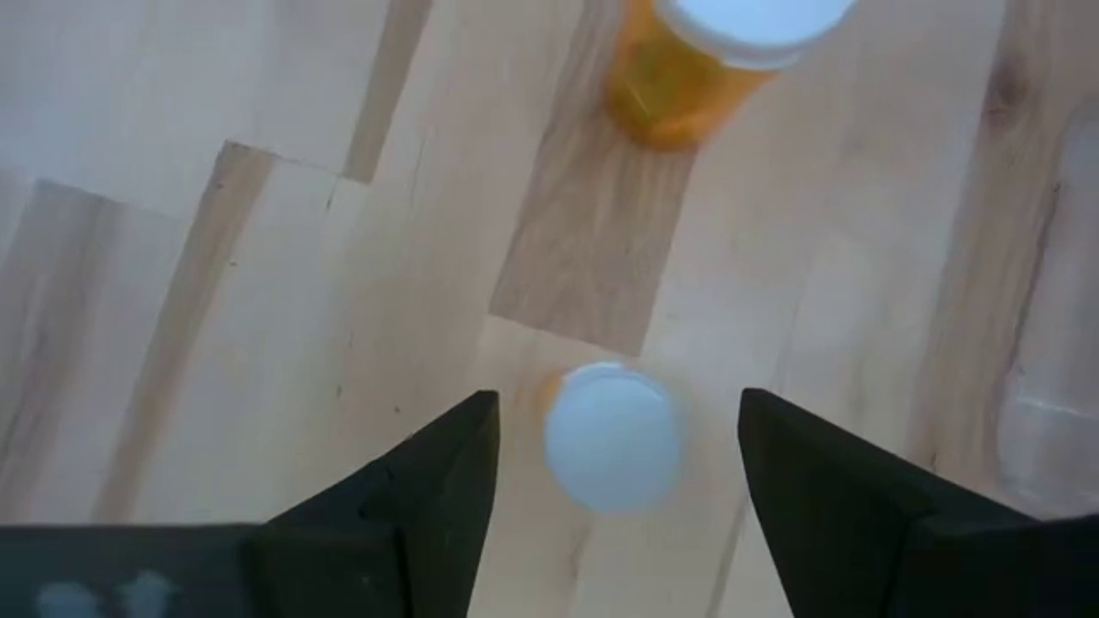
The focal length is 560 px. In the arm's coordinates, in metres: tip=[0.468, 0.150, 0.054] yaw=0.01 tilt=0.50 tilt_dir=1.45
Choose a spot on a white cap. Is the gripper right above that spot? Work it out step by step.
White cap: at (610, 435)
Going straight down, the gripper lands at: (606, 406)
Offset right in the image ≈ -0.002 m
Offset up in the image ≈ -0.005 m
Image right, in the arm's axes = (cos(yaw), sin(yaw)) = (cos(0.01), sin(0.01)) = (1.000, 0.010)
Image up, in the arm's axes = (-sin(yaw), cos(yaw)) = (-0.010, 1.000)
Move = offset right · image right + offset up · image up = -0.002 · (1.000, 0.010) + (-0.005) · (-0.010, 1.000) = (-0.002, -0.005) m
Goal = tip + move = (0.468, 0.150) + (-0.002, -0.005) = (0.466, 0.145) m
Distance to move = √((-0.002)² + (-0.005)²) = 0.005 m
Lined up (within 0.02 m)? 0.005 < 0.02, so yes
